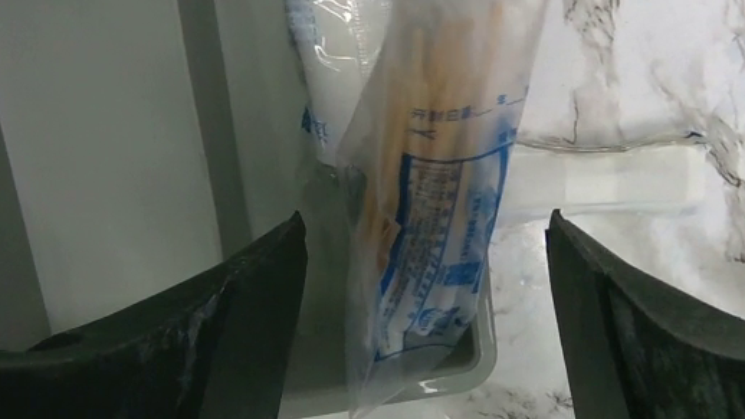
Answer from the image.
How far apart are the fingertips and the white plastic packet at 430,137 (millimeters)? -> 41
